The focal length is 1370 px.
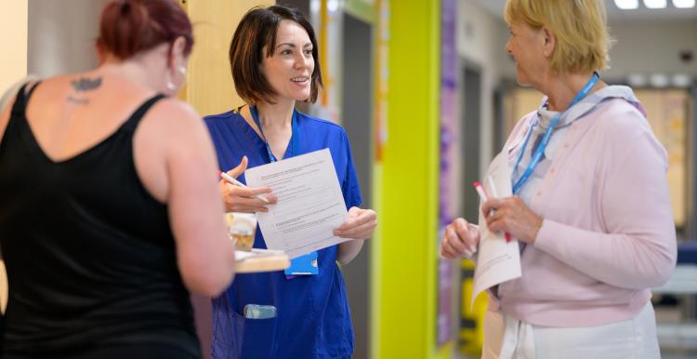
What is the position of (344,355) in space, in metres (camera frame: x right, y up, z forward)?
(-0.01, -0.49, 3.85)

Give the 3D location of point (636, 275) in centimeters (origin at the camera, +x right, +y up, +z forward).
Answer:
(62, -21, 295)

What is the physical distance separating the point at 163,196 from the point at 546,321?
1100 millimetres

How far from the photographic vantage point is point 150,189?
7.71ft

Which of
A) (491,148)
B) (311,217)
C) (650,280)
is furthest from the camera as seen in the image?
(491,148)

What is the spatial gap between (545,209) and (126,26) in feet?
3.62

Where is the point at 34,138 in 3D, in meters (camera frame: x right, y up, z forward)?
(-0.55, 0.07, 2.41)

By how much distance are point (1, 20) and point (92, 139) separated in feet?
4.77

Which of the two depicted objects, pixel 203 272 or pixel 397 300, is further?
pixel 397 300

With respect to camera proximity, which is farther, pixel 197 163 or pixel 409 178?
pixel 409 178

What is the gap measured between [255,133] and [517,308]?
3.14ft

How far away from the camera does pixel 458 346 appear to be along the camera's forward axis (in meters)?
13.0

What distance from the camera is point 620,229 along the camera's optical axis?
9.70ft

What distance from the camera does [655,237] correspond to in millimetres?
2921

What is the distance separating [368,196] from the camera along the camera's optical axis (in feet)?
31.2

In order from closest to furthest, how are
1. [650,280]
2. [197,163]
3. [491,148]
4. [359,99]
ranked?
[197,163]
[650,280]
[359,99]
[491,148]

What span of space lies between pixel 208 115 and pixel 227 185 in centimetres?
55

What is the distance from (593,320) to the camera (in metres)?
3.05

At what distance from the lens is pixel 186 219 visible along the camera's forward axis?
2347 mm

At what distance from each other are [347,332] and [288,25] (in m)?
0.87

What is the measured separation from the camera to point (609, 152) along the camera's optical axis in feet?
9.79

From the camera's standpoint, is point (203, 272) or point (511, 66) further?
point (511, 66)

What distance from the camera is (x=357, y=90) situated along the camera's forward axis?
9.66 m
